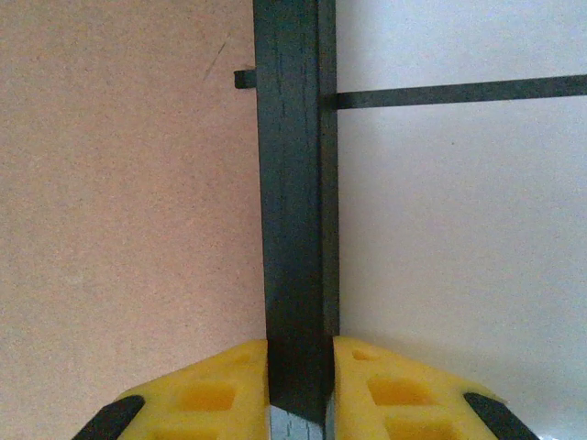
**Report the depth value at the point at (95, 297).
[A] 9.2 in
[B] 1.4 in
[C] 2.6 in
[D] 4.9 in**
D

**Distance of the board at (128, 183) from camera < 7 in?
[A] No
[B] Yes**
B

**Calculate the distance from the board at (128, 183) to the point at (392, 280).
[A] 1.2 in
[B] 3.2 in
[C] 0.8 in
[D] 2.0 in**
B

**Range to the point at (361, 258)?
[A] 3.6 in
[B] 0.8 in
[C] 1.7 in**
A

**What depth does the camera see the point at (303, 407) at?
[A] 7.0 in
[B] 3.4 in
[C] 1.6 in
[D] 0.8 in**
B

**Tell me how far into the scene the point at (408, 59) sits, measured from the camera.
[A] 6.5 in
[B] 3.2 in
[C] 1.6 in**
B

**How far is the point at (392, 280) from me, looking through this camera?
[A] 3.6 in
[B] 2.0 in**
A

